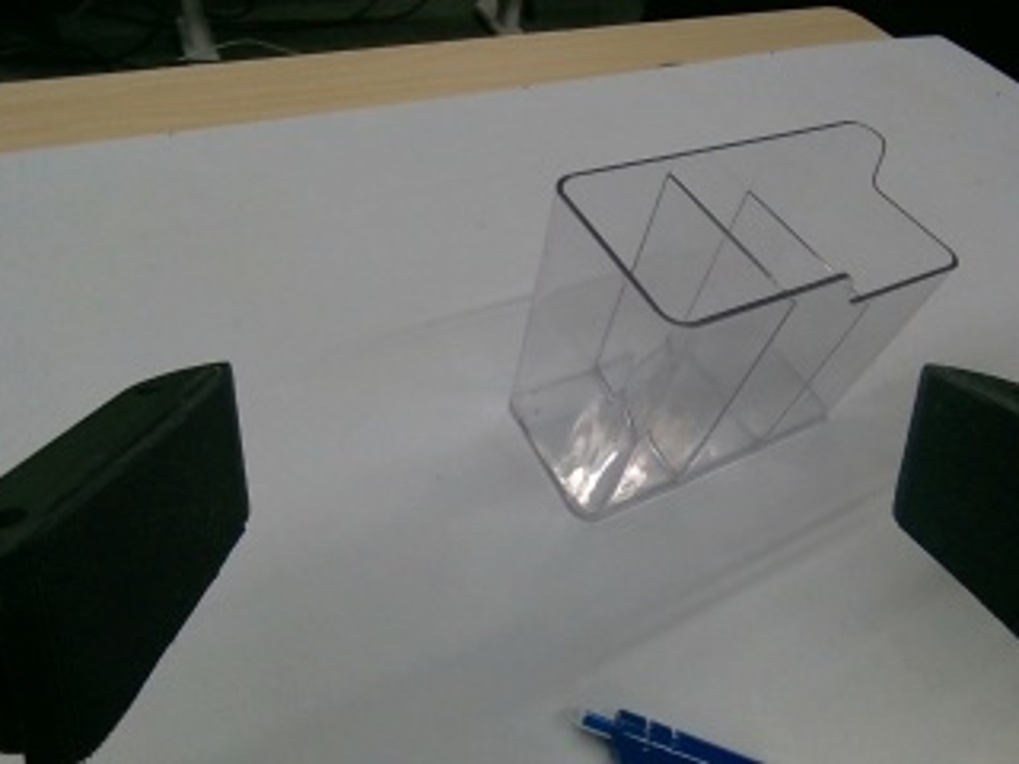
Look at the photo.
### What is the depth value of the pen at (663, 733)?
Approx. 7.7 inches.

### distance camera the holder at (711, 348)
Approx. 7.0 inches.

### In this image, is the holder at (711, 348) narrower than 13 inches? Reply YES or NO.
YES.

